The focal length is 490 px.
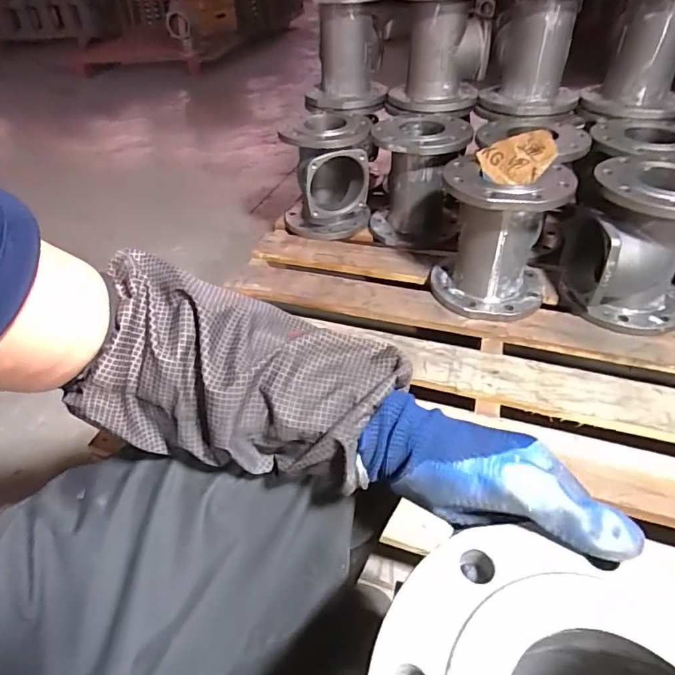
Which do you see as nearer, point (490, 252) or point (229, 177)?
point (490, 252)

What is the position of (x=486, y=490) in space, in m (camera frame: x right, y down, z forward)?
(0.082, 0.084, 0.285)

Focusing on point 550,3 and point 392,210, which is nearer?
point 550,3

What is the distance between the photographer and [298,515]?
360mm

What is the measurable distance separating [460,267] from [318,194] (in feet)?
1.562

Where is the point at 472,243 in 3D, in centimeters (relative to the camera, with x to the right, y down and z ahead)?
(24.1, -17.3, 87.6)

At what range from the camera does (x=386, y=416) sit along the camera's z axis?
30.8 centimetres

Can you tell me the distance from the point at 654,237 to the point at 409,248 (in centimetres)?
46.7

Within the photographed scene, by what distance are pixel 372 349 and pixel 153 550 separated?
0.197 m

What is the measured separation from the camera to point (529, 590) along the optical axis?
0.269m

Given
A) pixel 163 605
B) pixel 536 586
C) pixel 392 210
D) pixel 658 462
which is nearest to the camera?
pixel 536 586

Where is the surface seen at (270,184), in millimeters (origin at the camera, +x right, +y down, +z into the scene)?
(-235, -540, 1648)

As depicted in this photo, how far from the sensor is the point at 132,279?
0.980ft

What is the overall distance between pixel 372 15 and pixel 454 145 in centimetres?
36.9

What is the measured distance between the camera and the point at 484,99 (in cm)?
107.5

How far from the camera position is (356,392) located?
314mm

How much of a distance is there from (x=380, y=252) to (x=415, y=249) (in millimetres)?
81

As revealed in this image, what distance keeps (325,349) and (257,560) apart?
0.159 metres

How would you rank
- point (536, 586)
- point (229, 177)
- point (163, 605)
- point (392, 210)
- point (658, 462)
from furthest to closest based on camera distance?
point (229, 177)
point (392, 210)
point (658, 462)
point (163, 605)
point (536, 586)

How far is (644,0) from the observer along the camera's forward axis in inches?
33.93

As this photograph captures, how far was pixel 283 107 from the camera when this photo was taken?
7.219 ft

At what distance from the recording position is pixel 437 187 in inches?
41.16

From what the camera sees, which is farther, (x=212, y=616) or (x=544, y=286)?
(x=544, y=286)
